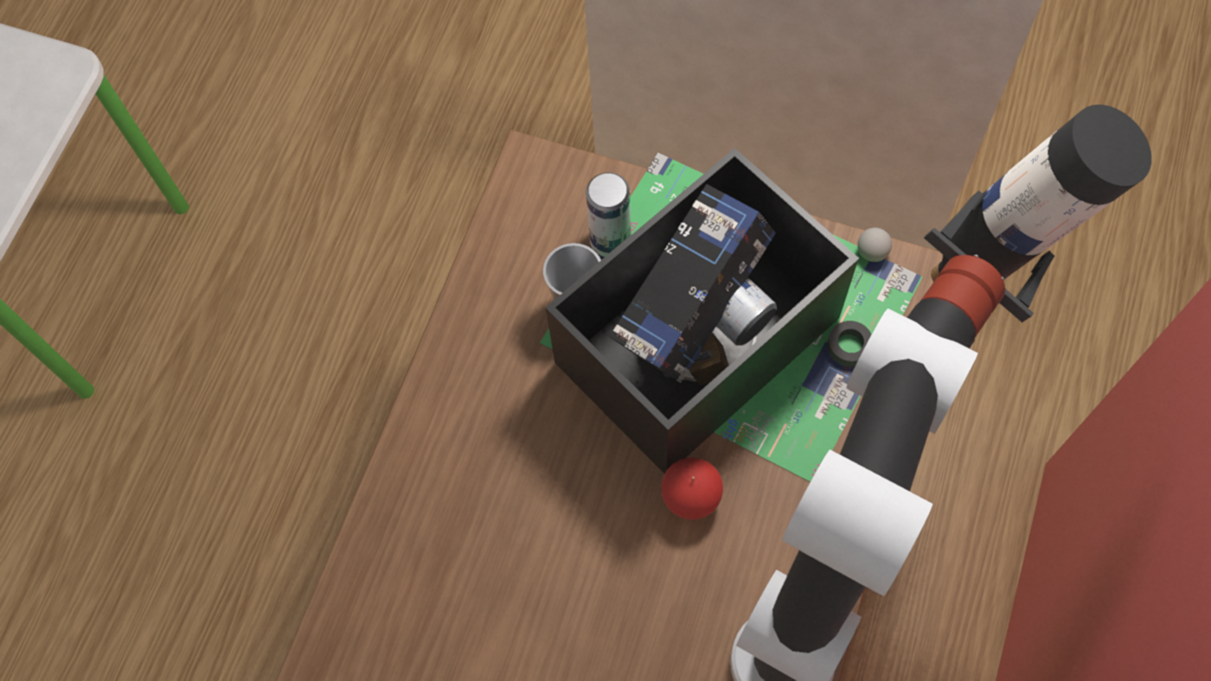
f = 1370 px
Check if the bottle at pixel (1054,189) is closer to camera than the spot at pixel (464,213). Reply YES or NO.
YES

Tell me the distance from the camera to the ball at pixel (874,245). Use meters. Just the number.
1.71

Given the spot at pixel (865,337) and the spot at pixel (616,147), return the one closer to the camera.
spot at pixel (865,337)

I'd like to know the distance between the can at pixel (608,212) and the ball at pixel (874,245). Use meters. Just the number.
0.34

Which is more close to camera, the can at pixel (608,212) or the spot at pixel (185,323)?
can at pixel (608,212)

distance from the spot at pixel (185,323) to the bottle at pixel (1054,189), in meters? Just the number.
1.62

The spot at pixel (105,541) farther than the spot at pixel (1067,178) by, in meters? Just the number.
0.97

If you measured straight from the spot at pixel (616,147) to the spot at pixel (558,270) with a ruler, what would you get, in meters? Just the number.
0.80

